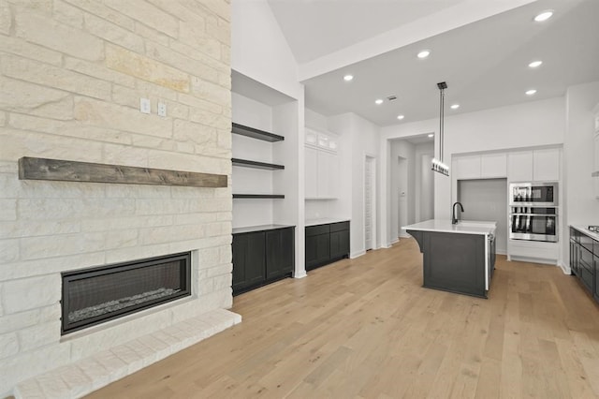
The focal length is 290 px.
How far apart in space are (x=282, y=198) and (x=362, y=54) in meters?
2.42

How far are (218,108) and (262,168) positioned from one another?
5.45 feet

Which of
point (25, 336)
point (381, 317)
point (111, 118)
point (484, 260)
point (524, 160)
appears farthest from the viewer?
point (524, 160)

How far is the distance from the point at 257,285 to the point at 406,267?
9.13ft

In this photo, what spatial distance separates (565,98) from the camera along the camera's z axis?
5008 mm

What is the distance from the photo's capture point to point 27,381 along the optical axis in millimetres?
1852

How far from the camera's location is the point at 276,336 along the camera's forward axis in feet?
8.57

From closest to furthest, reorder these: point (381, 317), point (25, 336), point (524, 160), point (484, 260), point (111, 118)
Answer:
point (25, 336)
point (111, 118)
point (381, 317)
point (484, 260)
point (524, 160)

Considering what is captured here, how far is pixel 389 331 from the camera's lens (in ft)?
8.93

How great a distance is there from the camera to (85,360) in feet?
6.91

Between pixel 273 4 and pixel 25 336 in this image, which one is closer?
pixel 25 336

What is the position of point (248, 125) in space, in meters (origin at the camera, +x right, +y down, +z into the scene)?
(-0.81, -1.19, 4.57)

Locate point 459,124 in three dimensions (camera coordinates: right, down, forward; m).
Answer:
(3.44, -1.62, 6.17)

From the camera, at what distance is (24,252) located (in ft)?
6.20

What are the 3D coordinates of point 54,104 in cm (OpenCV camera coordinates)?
(-171, -66, 200)

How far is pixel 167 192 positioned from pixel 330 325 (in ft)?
6.68

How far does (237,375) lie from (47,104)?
2311 millimetres

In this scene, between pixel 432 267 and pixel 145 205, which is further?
pixel 432 267

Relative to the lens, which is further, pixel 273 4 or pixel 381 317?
pixel 273 4

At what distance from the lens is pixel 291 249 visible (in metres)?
4.57

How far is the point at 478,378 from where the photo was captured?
2.00 meters

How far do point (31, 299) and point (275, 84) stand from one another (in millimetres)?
3582

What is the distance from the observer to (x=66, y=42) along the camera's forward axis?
6.75 feet
